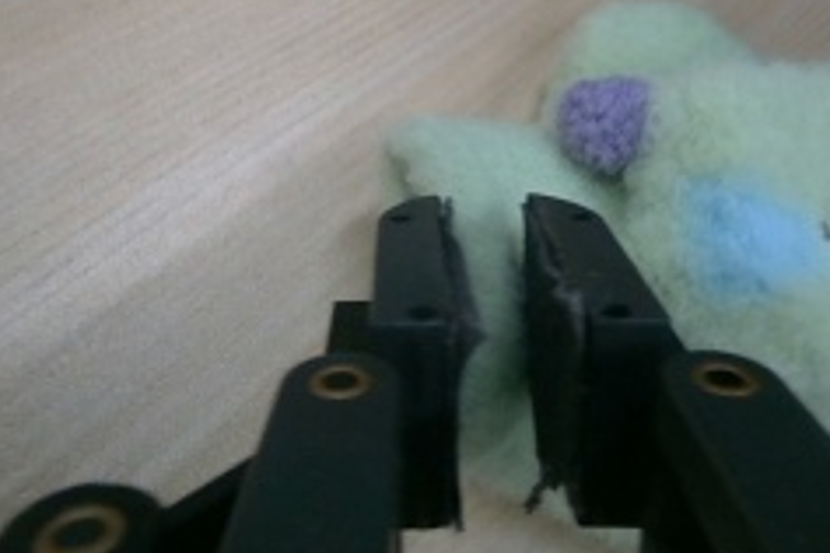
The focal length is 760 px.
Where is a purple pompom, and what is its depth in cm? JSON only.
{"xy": [607, 103], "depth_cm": 11.2}
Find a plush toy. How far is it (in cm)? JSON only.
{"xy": [751, 162], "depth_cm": 12.0}
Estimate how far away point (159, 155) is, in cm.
13.0
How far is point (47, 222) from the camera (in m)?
0.117
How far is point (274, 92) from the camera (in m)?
0.145
